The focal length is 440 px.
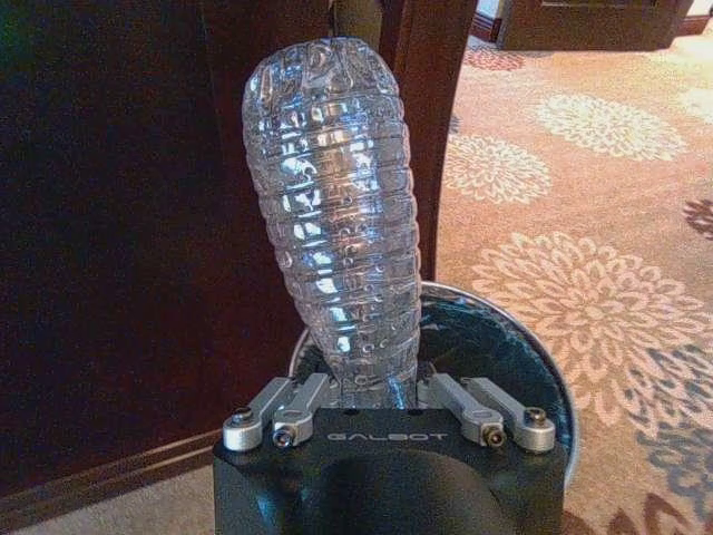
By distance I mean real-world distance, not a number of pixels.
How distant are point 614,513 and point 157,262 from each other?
0.704 m

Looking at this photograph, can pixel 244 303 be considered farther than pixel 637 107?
No

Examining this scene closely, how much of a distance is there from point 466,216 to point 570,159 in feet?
1.438

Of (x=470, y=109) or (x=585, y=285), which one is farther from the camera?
(x=470, y=109)

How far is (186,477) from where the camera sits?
516mm

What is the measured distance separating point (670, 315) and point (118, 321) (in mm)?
895

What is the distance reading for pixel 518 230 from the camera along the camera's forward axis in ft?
2.980

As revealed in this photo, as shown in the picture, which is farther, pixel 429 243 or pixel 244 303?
pixel 244 303

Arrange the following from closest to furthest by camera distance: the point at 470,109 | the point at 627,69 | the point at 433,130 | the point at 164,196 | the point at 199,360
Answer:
the point at 433,130
the point at 199,360
the point at 164,196
the point at 470,109
the point at 627,69

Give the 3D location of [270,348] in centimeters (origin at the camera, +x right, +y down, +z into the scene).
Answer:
(-10.9, 10.3, 57.7)

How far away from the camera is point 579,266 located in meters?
0.840

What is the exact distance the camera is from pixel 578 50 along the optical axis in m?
1.850

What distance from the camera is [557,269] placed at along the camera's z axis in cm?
82.9

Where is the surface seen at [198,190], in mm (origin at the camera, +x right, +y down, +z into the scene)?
(-257, -135, 726)

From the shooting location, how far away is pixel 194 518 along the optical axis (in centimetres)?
48.8

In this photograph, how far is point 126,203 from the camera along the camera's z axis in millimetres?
691

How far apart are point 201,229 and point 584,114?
1.261 m

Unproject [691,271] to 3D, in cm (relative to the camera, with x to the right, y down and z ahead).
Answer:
(66.9, 0.1, 85.3)

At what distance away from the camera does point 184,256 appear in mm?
682

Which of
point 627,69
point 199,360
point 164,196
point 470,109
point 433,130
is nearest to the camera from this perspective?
point 433,130

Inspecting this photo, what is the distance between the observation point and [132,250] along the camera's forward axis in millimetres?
680

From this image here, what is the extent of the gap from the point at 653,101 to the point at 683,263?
37.01 inches

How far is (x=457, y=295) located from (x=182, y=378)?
0.352 metres
